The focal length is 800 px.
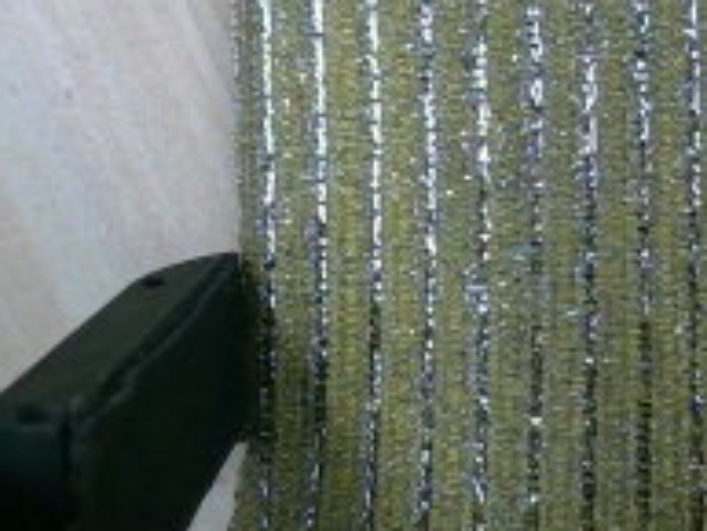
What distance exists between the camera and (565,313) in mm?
83

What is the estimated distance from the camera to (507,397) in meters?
0.084

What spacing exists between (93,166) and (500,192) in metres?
0.060

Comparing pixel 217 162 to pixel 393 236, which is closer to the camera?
pixel 393 236

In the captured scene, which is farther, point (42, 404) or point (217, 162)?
point (217, 162)

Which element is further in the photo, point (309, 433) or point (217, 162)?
point (217, 162)

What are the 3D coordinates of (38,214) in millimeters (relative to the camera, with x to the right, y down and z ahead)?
(-41, -7, 117)

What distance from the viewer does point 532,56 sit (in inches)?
3.20

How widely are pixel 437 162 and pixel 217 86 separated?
42 mm

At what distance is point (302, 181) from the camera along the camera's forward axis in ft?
0.288

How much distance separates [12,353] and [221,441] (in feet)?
0.143

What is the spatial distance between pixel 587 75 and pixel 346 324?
3.7cm

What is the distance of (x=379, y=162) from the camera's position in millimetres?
85

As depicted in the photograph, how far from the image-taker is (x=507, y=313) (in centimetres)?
8.4

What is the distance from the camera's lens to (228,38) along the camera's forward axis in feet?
0.372

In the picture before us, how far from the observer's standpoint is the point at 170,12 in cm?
11.4

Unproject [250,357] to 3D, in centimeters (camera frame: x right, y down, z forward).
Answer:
(-1.1, 1.0, 9.2)

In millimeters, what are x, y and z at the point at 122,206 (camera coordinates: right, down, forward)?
(-30, -8, 115)

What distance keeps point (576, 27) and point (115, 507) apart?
0.062 meters

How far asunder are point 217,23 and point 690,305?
2.90 inches

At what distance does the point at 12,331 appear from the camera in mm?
117

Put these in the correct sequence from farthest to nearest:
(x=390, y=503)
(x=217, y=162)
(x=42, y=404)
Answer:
(x=217, y=162) → (x=390, y=503) → (x=42, y=404)

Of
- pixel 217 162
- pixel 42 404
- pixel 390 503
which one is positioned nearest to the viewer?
pixel 42 404
